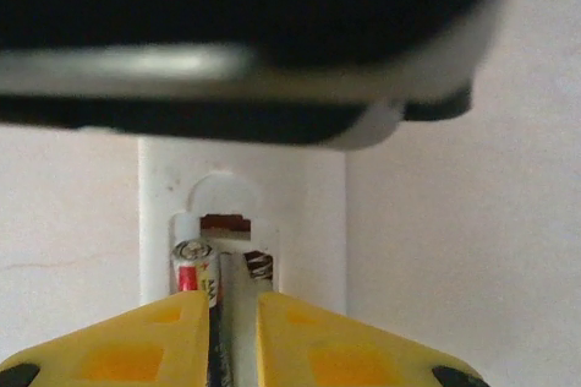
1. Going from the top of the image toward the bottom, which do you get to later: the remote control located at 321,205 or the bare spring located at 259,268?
the bare spring
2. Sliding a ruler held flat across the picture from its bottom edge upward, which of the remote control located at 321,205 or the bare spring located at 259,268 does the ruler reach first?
the bare spring
